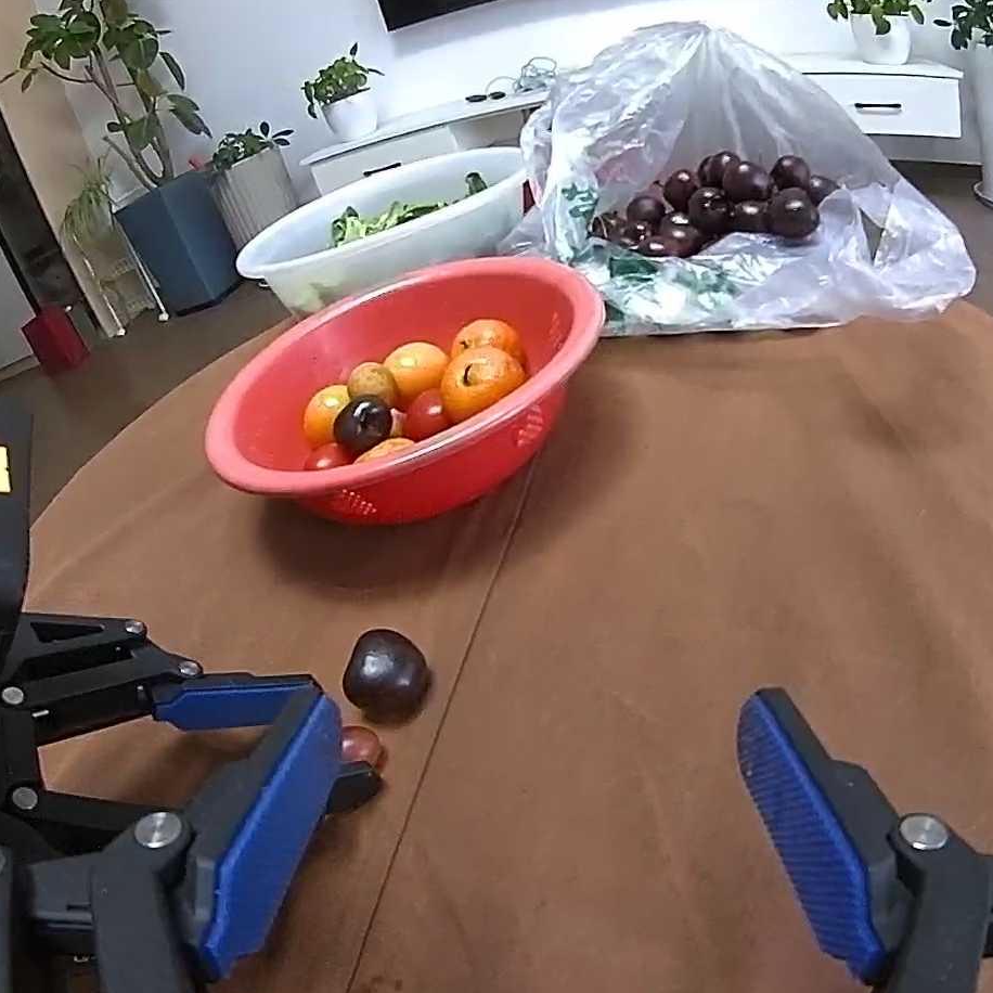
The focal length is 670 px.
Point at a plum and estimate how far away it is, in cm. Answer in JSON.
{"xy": [385, 672], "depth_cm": 20.9}
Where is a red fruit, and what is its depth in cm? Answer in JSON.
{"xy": [366, 745], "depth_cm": 20.1}
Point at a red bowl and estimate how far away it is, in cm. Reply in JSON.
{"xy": [424, 500], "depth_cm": 26.1}
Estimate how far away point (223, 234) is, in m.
2.220
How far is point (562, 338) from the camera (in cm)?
31.4
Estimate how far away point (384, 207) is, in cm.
53.0
